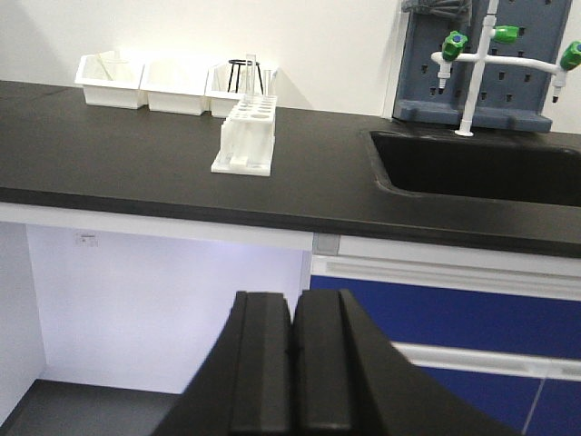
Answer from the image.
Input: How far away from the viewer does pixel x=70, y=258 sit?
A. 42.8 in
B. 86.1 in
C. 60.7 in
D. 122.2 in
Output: A. 42.8 in
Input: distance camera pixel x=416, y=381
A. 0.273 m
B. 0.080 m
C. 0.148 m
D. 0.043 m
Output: B. 0.080 m
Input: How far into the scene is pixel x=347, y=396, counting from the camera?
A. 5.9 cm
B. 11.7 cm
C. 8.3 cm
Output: C. 8.3 cm
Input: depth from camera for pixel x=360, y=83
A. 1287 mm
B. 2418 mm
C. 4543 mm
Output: A. 1287 mm
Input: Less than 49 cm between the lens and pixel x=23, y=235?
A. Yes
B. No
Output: B. No
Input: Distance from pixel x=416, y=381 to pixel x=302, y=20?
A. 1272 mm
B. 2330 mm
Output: A. 1272 mm
